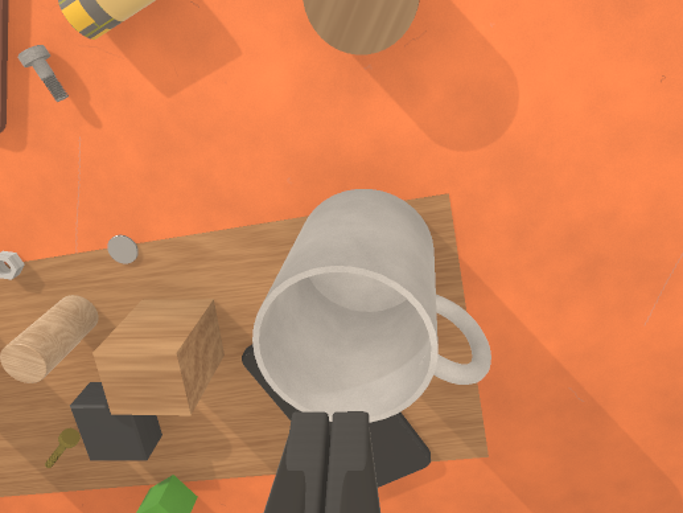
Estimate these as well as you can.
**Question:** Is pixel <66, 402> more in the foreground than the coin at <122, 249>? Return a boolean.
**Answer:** False

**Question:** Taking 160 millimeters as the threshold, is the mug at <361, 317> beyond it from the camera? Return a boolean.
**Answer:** True

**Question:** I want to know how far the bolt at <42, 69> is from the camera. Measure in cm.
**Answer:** 31.8 centimeters

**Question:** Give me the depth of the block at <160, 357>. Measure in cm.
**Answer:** 32.5 centimeters

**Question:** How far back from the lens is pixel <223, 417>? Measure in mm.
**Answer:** 420 millimeters

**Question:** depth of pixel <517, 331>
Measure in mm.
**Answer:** 359 millimeters

